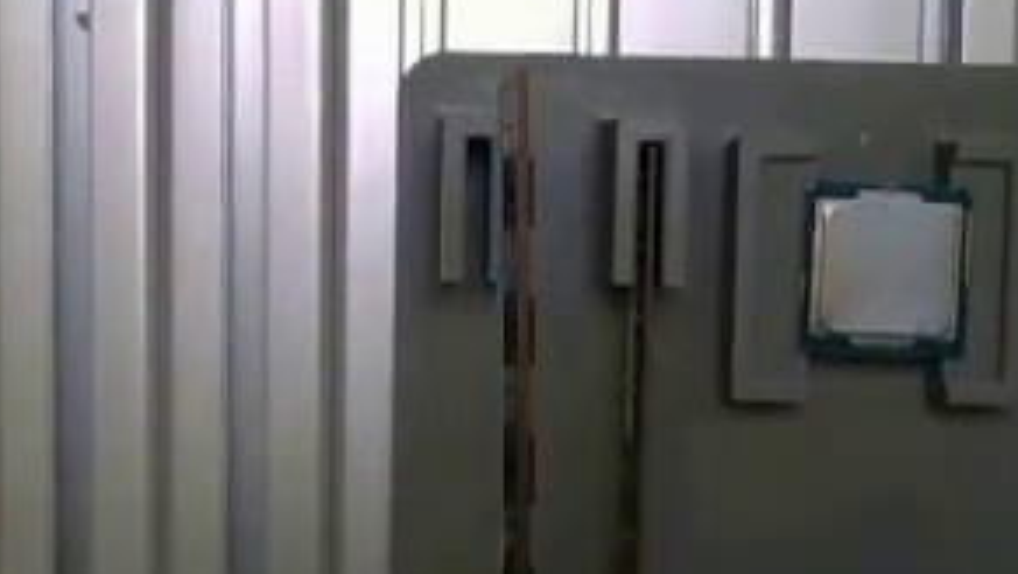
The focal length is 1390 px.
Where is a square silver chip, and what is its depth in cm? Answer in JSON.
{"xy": [883, 243], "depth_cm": 29.8}
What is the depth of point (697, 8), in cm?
31.2
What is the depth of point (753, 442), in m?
0.31
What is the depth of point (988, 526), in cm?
31.3
